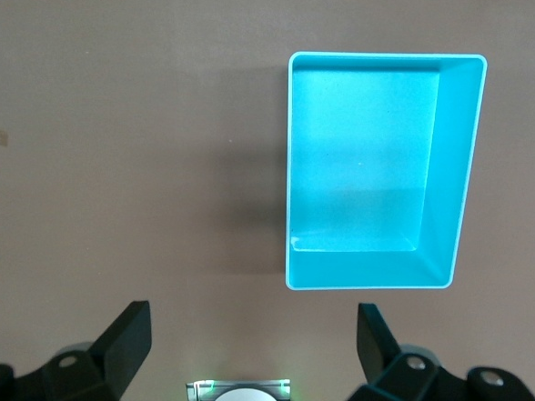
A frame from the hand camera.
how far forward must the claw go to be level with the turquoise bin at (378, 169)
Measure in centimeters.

40.0 centimeters

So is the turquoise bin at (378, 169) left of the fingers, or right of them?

Right

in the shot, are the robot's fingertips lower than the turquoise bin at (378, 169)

Yes

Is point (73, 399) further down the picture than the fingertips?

Yes

